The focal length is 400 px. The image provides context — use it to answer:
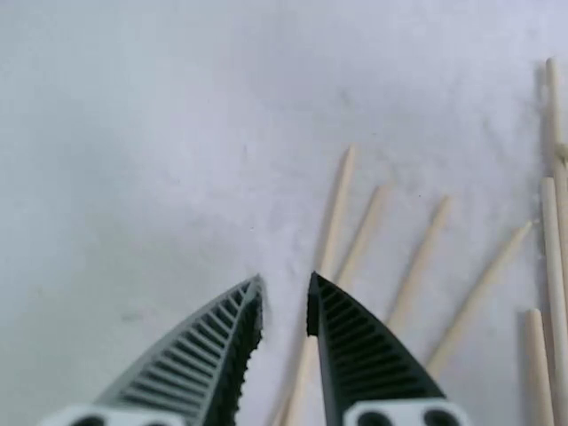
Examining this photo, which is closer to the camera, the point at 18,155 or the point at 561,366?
the point at 561,366

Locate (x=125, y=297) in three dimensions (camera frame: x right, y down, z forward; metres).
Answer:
(-0.071, 0.042, 0.192)

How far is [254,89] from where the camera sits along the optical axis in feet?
0.640

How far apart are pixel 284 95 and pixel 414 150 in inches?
2.57

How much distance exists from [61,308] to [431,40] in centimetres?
21.5

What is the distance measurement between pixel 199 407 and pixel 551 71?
0.195 m

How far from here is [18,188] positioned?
205mm

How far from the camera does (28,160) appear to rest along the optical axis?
20.6cm

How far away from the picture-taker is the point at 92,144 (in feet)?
0.665

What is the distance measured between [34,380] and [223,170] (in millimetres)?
135

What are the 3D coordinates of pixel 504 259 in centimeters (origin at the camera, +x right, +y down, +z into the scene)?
(9.7, 2.1, 17.1)

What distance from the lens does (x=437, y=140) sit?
0.181 metres

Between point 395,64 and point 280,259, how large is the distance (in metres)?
0.105

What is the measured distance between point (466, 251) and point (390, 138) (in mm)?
60

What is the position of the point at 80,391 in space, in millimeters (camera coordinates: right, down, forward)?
(-91, 86, 190)

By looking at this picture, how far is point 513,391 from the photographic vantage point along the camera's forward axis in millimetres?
162

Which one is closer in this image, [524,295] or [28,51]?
[524,295]

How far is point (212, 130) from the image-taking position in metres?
0.196

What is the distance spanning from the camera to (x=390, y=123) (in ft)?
0.605

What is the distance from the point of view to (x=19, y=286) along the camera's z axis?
0.199 metres
